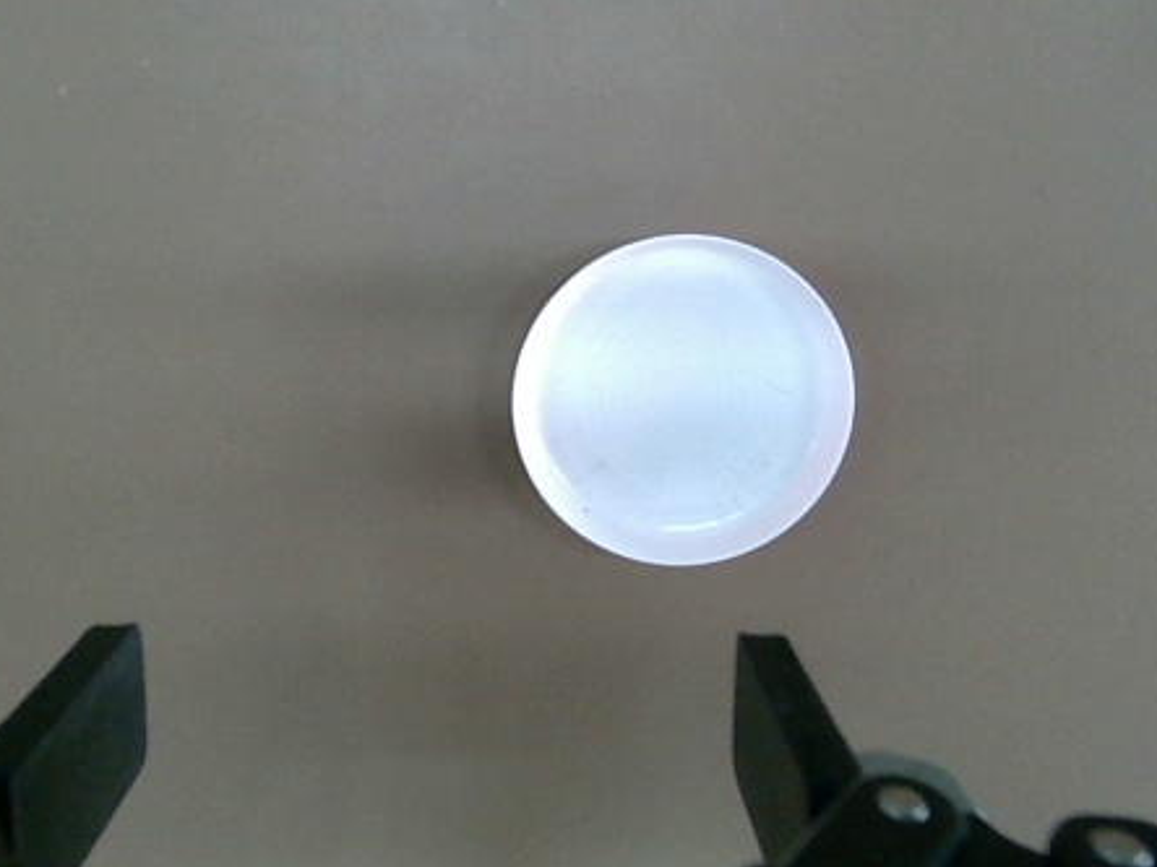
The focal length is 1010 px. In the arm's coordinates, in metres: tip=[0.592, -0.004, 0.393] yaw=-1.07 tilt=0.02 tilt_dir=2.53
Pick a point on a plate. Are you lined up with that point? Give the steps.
Plate: pixel (684, 378)
Where the gripper would land: (504, 307)
Error right in the picture ≈ 0.100 m
Error up in the picture ≈ -0.042 m
Picture right, in the arm's axes = (cos(yaw), sin(yaw)) = (cos(-1.07), sin(-1.07)) = (0.480, -0.877)
Picture up, in the arm's axes = (-sin(yaw), cos(yaw)) = (0.877, 0.480)
Move = error right × picture right + error up × picture up = 0.100 × (0.480, -0.877) + (-0.042) × (0.877, 0.480) = (0.011, -0.108) m
New position = tip + move = (0.592, -0.004) + (0.011, -0.108) = (0.603, -0.112) m
Distance to move = √(0.011² + (-0.108)²) = 0.109 m
Lined up (within 0.02 m)? 0.109 ≥ 0.02, so no
